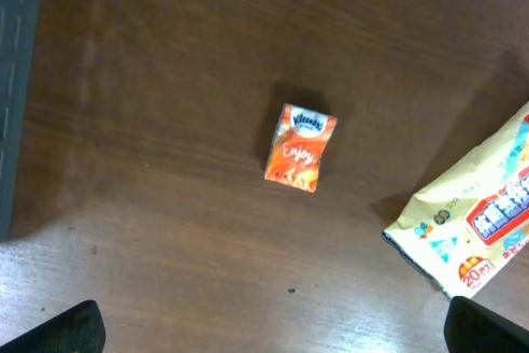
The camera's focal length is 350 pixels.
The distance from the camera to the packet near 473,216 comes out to 35.6cm.
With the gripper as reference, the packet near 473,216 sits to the right.
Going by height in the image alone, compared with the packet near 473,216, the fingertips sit lower.
